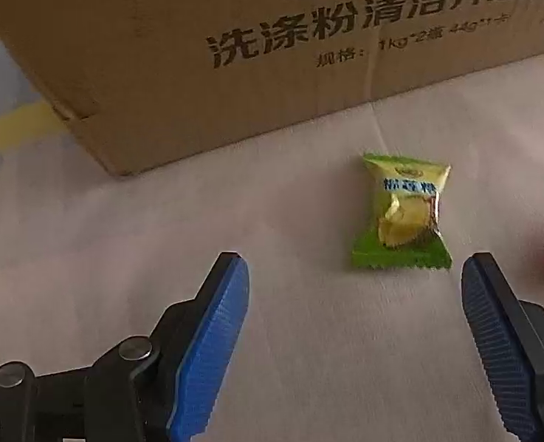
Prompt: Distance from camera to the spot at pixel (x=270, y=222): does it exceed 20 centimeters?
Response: no

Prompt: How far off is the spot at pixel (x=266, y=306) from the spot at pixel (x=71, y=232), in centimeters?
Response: They're about 8.2 centimeters apart.

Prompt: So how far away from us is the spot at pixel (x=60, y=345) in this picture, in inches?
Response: Looks like 6.0 inches.

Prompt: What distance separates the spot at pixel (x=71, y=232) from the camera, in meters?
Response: Approximately 0.167 meters.

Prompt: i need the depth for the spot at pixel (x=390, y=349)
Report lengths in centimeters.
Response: About 13.7 centimeters from the camera.

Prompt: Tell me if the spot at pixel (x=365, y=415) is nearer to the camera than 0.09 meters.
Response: no

